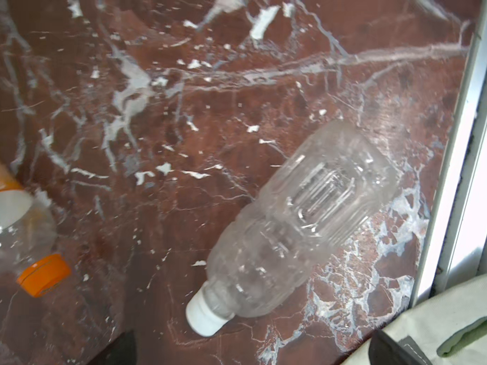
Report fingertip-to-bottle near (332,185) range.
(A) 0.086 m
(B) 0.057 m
A
